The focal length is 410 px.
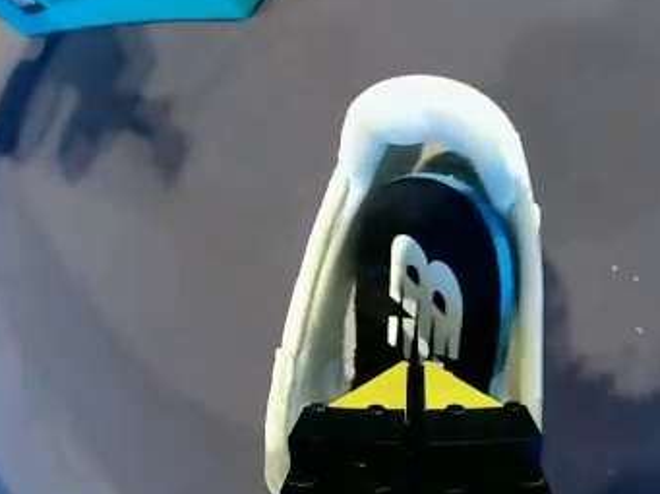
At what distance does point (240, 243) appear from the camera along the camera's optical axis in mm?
224

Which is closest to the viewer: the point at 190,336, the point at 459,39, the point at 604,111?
the point at 604,111

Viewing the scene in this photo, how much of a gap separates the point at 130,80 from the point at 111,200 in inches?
3.66

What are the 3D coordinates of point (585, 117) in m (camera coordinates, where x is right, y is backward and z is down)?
(0.134, -0.178, -0.069)

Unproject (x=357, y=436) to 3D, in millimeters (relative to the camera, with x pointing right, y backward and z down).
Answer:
(4, -74, 37)

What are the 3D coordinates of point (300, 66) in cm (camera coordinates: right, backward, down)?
(-2.1, -22.8, -10.6)

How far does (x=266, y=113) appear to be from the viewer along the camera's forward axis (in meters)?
0.230

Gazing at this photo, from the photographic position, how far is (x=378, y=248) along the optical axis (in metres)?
0.125

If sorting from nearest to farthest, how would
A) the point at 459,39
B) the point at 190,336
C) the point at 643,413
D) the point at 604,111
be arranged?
the point at 643,413 < the point at 604,111 < the point at 459,39 < the point at 190,336

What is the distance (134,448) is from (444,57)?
32.0 cm

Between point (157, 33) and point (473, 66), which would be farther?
point (157, 33)

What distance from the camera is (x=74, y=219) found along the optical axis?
0.270 meters

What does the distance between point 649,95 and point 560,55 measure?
0.059 m

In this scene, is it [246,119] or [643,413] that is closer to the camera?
[643,413]

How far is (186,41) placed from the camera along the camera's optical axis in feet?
0.848

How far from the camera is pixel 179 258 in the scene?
236 millimetres

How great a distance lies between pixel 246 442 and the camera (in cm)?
21.2

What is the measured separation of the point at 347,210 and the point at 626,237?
0.483 ft

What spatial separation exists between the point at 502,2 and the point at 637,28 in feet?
0.298

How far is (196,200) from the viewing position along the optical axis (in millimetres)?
236

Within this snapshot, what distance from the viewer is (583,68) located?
18.0cm

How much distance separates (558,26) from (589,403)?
215mm
